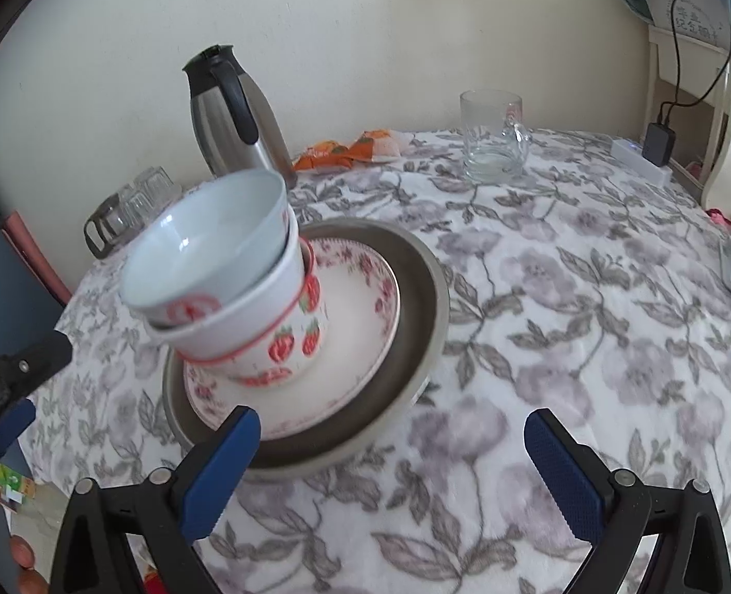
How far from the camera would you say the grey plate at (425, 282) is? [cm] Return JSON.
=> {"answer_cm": 20.8}
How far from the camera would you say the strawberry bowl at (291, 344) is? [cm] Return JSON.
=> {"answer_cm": 17.7}
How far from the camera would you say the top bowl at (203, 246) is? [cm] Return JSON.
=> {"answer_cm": 19.7}
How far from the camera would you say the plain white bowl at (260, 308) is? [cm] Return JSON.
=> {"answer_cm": 14.8}
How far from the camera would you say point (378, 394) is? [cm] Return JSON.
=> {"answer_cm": 16.2}
